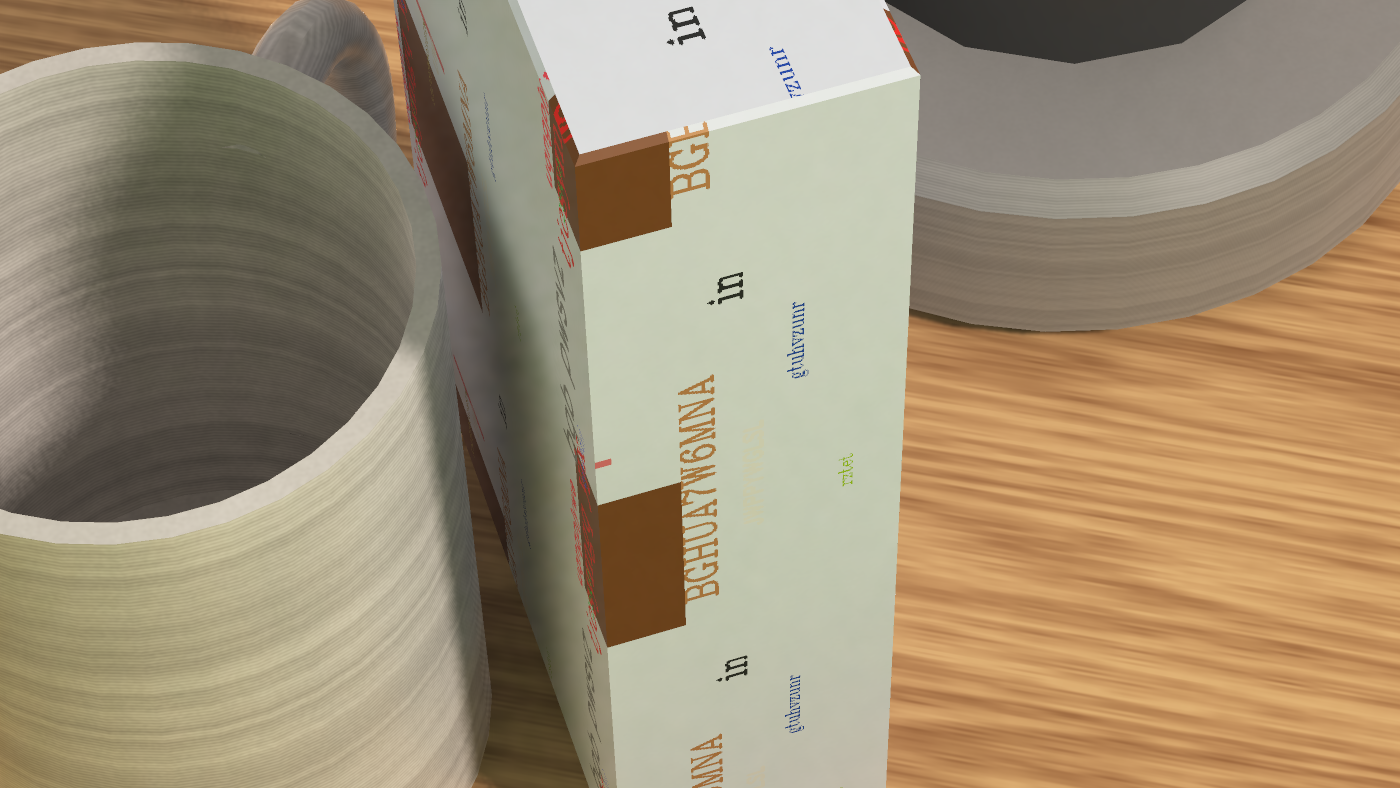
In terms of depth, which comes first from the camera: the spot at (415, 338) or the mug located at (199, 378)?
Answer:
the spot at (415, 338)
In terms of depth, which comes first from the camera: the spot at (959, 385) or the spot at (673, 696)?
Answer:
the spot at (673, 696)
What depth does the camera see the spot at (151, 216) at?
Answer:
around 19.5 inches
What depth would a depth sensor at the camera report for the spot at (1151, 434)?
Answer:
around 21.8 inches
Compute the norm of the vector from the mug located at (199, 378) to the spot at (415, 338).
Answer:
around 3.5 inches
